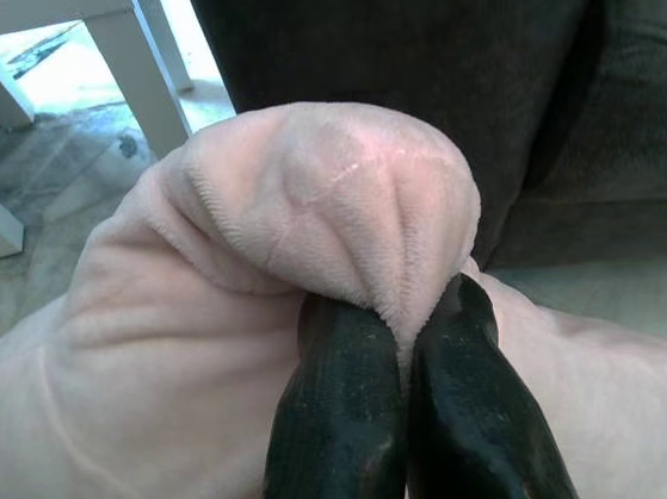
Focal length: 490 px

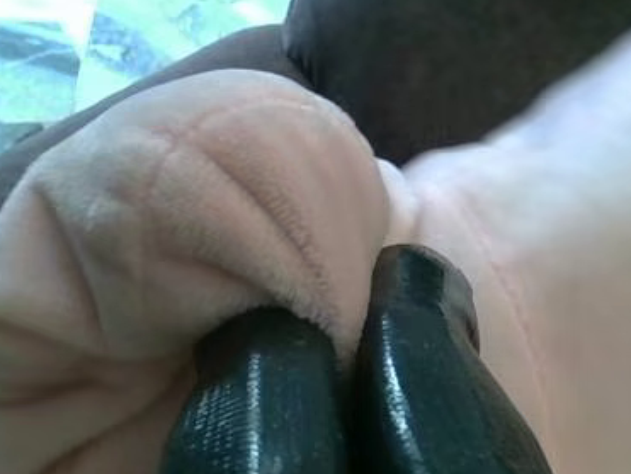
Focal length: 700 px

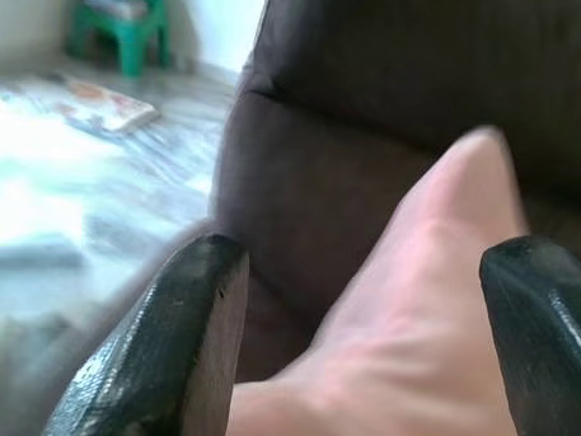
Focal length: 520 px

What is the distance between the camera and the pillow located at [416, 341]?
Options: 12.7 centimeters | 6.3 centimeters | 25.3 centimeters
25.3 centimeters
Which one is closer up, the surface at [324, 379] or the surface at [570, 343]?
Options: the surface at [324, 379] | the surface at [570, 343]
the surface at [570, 343]
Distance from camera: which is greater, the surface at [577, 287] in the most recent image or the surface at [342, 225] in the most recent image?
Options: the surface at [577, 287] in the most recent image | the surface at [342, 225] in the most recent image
the surface at [342, 225] in the most recent image
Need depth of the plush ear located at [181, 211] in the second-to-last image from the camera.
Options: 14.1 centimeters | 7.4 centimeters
7.4 centimeters
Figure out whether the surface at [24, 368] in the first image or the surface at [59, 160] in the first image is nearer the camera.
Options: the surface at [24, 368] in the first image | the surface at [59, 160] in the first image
the surface at [24, 368] in the first image
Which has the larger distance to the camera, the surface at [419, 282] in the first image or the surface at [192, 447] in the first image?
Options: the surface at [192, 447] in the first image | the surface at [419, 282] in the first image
the surface at [192, 447] in the first image
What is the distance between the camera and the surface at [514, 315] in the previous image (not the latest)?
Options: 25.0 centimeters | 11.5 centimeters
11.5 centimeters
